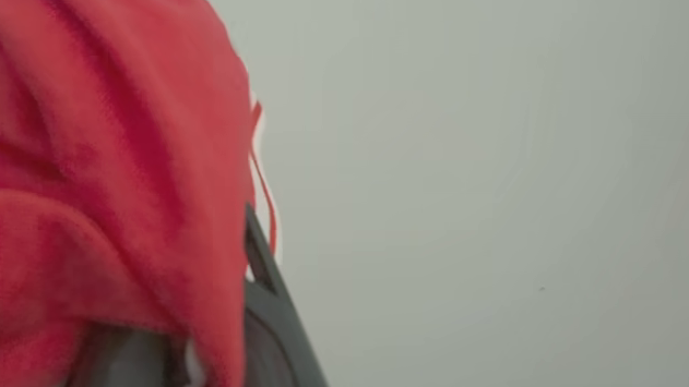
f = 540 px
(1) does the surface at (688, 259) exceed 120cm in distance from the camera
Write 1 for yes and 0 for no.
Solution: 0
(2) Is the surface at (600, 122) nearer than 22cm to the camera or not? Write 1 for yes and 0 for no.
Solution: 0
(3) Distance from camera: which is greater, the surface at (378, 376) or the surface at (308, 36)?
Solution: The surface at (378, 376).
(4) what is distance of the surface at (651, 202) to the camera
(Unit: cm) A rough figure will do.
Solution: 51cm.
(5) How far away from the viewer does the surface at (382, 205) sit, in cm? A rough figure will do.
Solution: 41cm.
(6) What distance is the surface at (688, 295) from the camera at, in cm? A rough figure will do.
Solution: 59cm.
